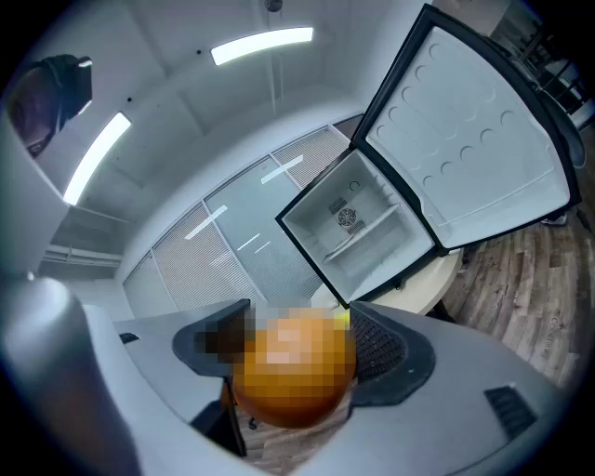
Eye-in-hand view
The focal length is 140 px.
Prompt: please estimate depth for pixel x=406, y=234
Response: Approximately 1.7ft

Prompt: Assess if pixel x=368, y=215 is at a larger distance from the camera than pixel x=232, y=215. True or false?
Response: False

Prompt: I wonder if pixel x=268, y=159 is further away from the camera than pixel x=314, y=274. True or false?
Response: True

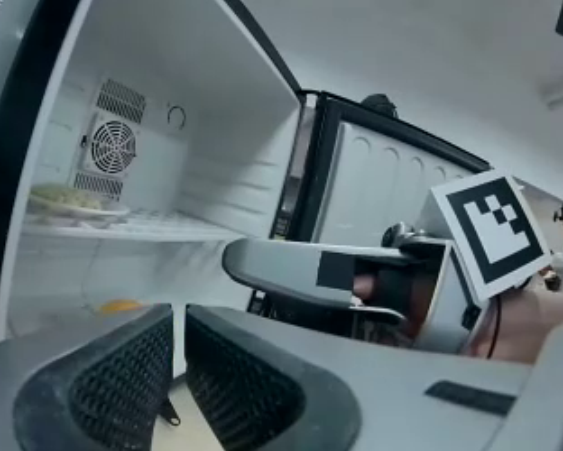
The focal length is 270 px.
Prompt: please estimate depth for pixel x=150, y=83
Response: Approximately 1.2ft

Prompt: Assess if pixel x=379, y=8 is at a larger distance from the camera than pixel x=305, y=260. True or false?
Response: True

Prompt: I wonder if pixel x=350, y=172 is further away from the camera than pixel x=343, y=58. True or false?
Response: False

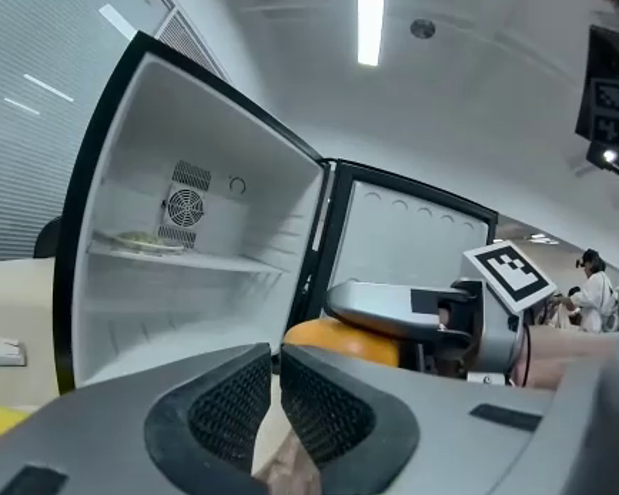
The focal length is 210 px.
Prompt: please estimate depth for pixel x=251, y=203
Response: Approximately 1.8ft

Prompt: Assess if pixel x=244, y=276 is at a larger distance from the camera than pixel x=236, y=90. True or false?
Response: True

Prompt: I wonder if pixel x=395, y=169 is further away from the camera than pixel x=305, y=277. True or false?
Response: True

